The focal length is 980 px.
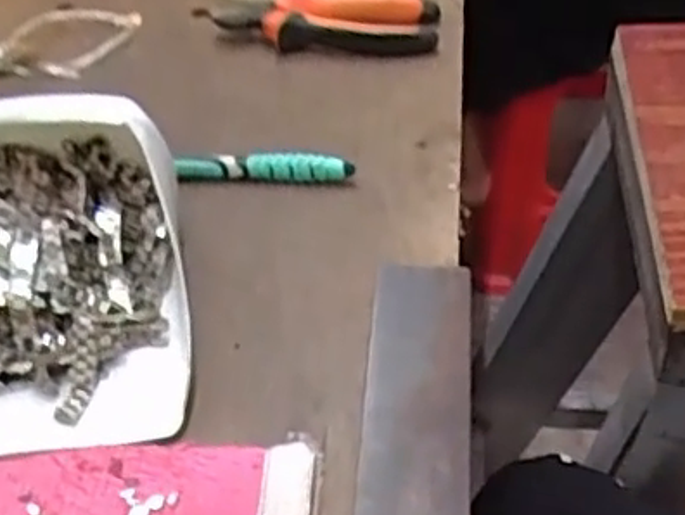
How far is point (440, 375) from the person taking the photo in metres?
0.458

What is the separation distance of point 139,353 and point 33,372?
4.9 centimetres

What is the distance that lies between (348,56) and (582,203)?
0.260 meters

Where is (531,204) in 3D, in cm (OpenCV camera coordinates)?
(27.5, -7.6, 141.8)

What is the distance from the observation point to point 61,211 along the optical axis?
0.498 m

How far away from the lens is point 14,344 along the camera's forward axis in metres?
0.464

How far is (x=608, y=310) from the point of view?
0.911 metres

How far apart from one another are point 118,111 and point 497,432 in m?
0.751

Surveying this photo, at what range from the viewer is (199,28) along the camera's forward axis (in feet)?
2.327

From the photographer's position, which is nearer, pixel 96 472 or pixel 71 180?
pixel 96 472

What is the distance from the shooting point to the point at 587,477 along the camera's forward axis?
0.622 m

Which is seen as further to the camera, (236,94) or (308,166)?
(236,94)

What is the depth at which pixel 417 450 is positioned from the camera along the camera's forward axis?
42.9cm

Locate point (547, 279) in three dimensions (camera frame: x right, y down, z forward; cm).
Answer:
(18.8, 2.0, 89.3)

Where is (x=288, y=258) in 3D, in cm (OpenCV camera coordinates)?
(-2.9, 0.1, 53.3)

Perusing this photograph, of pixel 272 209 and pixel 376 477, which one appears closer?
pixel 376 477

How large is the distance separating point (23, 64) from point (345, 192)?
0.836 feet

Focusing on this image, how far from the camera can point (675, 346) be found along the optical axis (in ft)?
1.826

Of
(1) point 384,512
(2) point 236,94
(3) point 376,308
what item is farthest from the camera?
(2) point 236,94

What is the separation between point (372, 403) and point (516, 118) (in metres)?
0.981

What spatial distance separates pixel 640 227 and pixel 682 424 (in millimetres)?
128

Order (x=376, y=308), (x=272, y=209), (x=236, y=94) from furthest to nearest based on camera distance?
1. (x=236, y=94)
2. (x=272, y=209)
3. (x=376, y=308)

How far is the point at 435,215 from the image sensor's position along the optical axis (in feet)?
1.802
